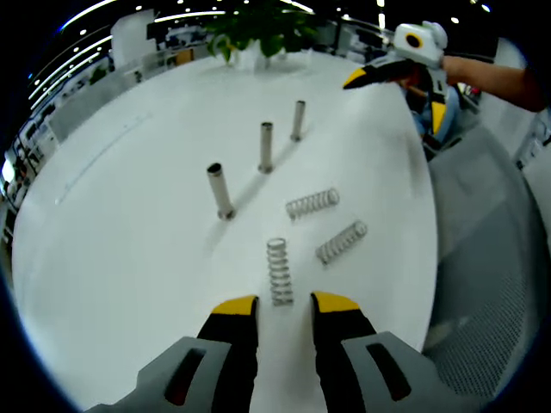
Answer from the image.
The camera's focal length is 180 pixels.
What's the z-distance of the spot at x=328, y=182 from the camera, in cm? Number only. 19.8
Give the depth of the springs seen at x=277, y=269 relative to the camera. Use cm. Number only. 14.0
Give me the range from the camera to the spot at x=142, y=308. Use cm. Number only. 10.4
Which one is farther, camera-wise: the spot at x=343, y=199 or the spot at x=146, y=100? spot at x=146, y=100
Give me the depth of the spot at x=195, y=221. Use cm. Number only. 15.8
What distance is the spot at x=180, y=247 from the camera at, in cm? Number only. 14.1
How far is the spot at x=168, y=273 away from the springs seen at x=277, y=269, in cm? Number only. 9.4
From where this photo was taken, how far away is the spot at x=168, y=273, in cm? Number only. 12.7
